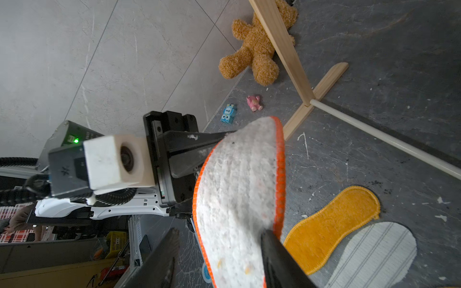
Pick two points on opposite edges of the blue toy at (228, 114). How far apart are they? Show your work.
Physical span ~ 7.2 cm
Opposite edges: (225, 122), (232, 104)
Span in pixels = sqrt((232 - 225)**2 + (122 - 104)**2) = 19 px
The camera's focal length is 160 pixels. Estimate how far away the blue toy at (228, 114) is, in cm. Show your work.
Depth = focal length * physical span / span in pixels = 160 * 7.2 / 19 = 60.6 cm
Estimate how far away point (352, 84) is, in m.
0.38
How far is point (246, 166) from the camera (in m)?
0.09
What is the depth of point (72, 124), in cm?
17.5
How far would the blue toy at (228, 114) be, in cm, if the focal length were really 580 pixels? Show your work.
Depth = focal length * physical span / span in pixels = 580 * 7.2 / 19 = 219.8 cm
